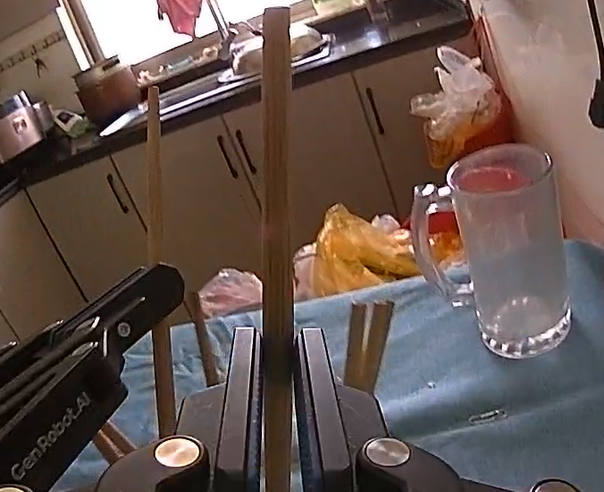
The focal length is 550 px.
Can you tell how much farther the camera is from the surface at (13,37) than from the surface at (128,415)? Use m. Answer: 1.39
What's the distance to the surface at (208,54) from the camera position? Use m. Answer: 1.94
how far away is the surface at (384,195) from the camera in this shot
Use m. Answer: 1.52
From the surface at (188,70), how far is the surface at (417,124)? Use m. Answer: 0.94
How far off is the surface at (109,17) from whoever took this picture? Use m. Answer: 1.95
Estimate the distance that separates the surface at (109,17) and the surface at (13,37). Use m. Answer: 0.42
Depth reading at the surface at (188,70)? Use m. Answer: 1.91
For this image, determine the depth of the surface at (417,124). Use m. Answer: 1.41
